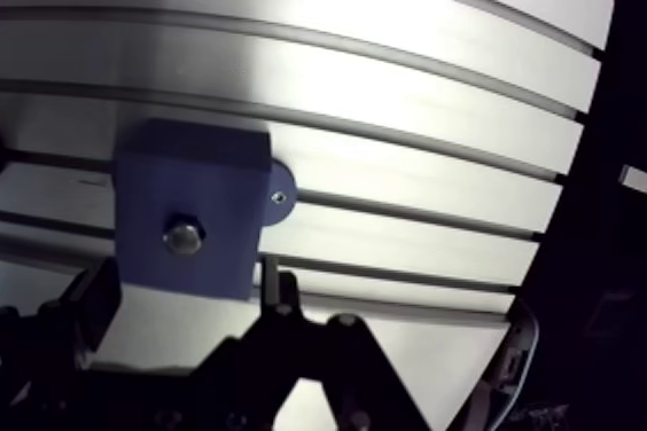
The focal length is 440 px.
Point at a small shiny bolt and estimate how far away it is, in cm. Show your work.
Pixel: (184, 240)
Endpoints: (174, 225), (193, 254)
Size in the image = sqrt((193 - 174)**2 + (254 - 225)**2) = 35 px
Actual size ~ 1.7 cm
Distance from the camera = focal length * actual size / size in the image = 440 * 1.7 / 35 = 21.4 cm
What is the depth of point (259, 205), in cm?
20.9
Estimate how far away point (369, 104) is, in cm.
25.5
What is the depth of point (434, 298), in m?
0.32
